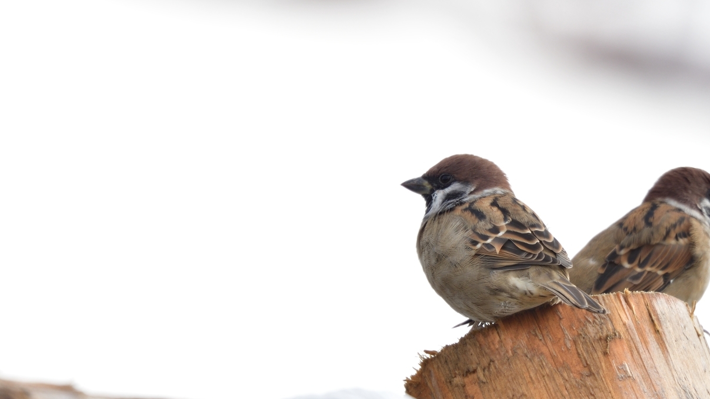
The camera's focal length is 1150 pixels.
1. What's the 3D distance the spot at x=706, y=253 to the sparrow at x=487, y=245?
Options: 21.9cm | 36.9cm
21.9cm
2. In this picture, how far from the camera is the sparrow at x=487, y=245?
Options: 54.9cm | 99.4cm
54.9cm
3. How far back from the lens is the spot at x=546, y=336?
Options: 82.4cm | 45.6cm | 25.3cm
45.6cm
